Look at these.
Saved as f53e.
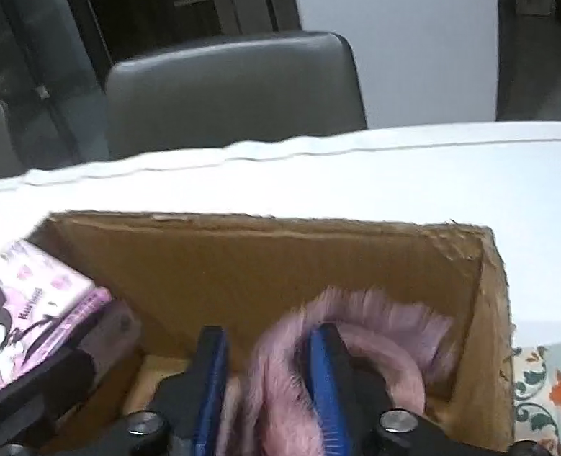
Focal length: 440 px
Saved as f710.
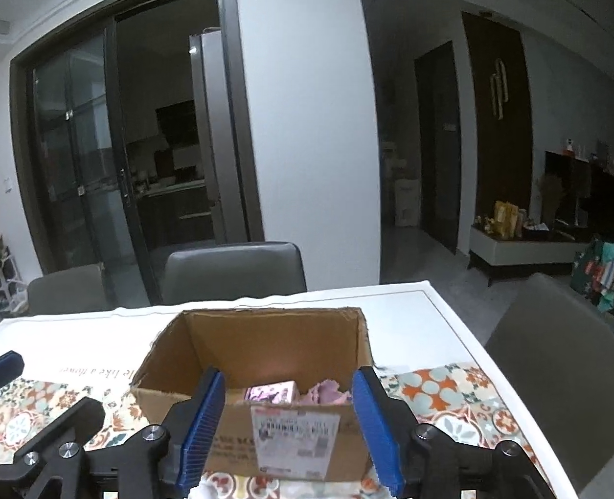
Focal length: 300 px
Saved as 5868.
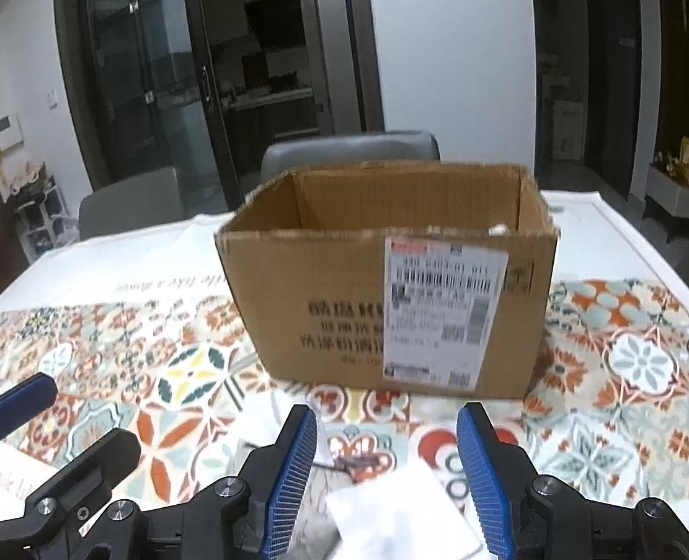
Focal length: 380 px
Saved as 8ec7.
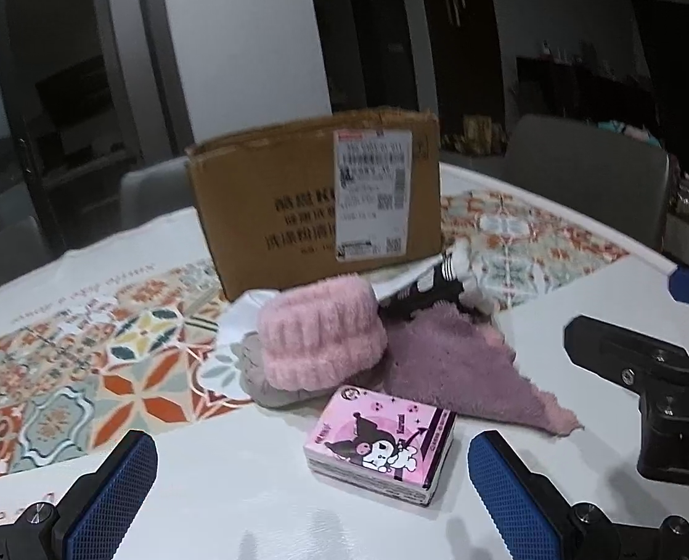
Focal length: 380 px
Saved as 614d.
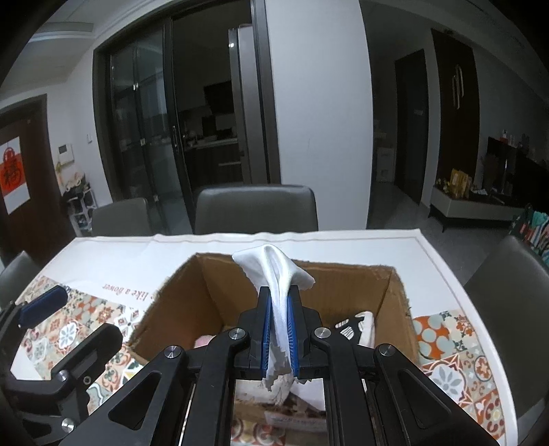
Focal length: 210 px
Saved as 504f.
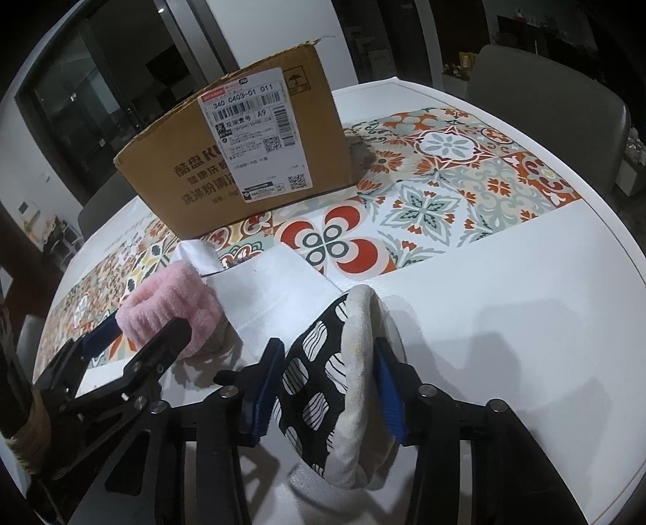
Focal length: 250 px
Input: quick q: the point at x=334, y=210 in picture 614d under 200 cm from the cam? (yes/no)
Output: Yes.
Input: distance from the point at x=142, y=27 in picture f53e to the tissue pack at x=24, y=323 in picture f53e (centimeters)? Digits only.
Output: 351.5
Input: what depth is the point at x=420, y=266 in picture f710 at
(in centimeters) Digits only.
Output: 252.1
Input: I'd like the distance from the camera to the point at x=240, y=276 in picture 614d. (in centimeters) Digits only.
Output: 23.9
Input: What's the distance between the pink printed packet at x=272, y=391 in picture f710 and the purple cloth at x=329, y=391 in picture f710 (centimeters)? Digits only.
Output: 7.3
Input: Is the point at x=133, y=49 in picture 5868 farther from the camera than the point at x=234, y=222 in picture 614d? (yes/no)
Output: Yes.
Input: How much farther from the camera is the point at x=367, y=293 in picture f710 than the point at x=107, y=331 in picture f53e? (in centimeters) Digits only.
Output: 54.5
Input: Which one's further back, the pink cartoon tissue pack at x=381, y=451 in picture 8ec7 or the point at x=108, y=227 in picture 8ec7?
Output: point at x=108, y=227 in picture 8ec7
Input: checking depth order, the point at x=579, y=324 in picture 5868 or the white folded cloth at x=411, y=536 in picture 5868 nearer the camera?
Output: white folded cloth at x=411, y=536 in picture 5868
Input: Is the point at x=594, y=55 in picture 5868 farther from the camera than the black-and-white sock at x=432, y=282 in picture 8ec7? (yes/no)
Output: Yes.
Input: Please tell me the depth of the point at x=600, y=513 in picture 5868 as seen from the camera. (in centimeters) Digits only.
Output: 5.9
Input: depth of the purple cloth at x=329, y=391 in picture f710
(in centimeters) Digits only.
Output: 35.3
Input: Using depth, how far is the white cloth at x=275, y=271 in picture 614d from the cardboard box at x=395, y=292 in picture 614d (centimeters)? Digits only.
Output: 13.2
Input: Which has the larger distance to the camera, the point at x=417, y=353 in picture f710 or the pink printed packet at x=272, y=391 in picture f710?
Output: point at x=417, y=353 in picture f710
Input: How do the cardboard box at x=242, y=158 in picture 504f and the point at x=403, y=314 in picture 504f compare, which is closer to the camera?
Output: point at x=403, y=314 in picture 504f
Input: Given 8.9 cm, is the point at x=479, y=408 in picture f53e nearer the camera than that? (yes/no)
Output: No.
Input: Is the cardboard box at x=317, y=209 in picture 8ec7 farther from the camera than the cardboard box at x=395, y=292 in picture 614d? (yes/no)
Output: Yes.
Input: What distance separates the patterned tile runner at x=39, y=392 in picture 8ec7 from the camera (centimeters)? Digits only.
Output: 26.8
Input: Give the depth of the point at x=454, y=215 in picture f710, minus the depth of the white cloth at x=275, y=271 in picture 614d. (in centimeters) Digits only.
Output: 260.3
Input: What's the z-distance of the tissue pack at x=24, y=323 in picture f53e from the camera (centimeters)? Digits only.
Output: 12.6
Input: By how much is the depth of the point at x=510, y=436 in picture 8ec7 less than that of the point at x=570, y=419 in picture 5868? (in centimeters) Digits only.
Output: 4.7
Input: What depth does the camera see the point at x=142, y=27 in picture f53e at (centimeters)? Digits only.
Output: 309.9
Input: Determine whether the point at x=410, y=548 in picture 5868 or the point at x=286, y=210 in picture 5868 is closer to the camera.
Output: point at x=410, y=548 in picture 5868
